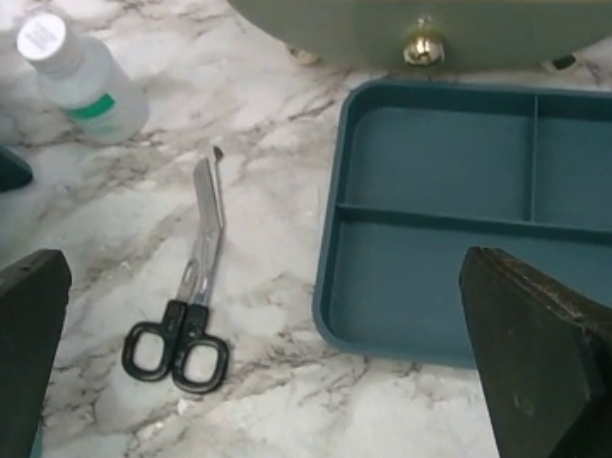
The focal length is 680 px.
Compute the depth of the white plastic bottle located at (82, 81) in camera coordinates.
37.6 cm
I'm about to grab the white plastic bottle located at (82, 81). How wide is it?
4.2 cm
